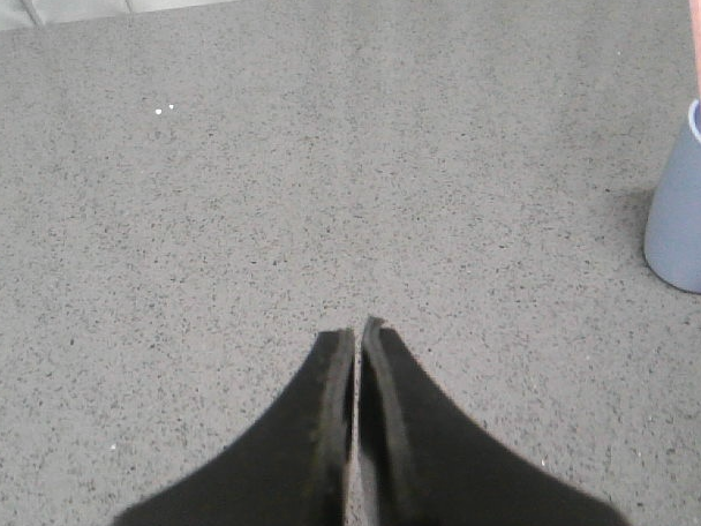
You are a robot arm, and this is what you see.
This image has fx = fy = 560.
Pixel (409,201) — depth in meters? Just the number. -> 0.397
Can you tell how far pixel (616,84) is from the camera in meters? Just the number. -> 0.474
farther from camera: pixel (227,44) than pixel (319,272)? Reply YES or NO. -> YES
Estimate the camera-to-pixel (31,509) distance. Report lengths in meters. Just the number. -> 0.280
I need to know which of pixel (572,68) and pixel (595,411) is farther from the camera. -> pixel (572,68)
